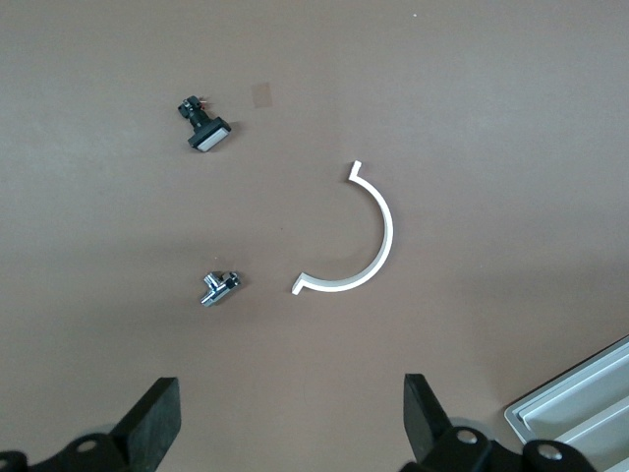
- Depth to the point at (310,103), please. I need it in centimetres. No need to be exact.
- Roughly 49 cm from the viewpoint.
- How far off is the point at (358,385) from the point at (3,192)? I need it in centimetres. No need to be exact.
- Estimated: 56 cm.
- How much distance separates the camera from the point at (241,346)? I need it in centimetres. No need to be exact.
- I'd say 55 cm.
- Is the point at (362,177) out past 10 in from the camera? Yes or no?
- yes
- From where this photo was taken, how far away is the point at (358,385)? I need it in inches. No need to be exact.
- Roughly 22 in from the viewpoint.
